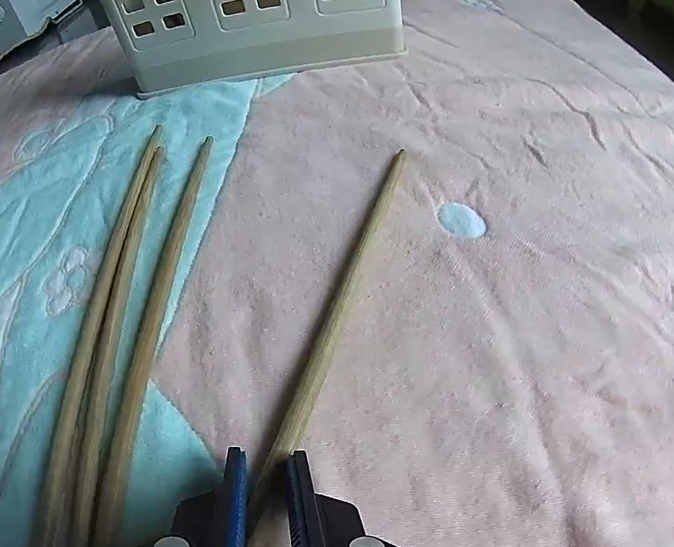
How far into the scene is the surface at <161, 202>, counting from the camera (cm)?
20.6 centimeters
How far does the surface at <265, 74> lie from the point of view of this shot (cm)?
28.1 centimeters
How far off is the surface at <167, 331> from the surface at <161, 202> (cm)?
7.7 centimeters
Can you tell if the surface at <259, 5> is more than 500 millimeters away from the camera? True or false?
False
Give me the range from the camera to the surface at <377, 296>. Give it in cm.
16.1 centimeters
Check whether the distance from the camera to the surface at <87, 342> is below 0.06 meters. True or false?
False
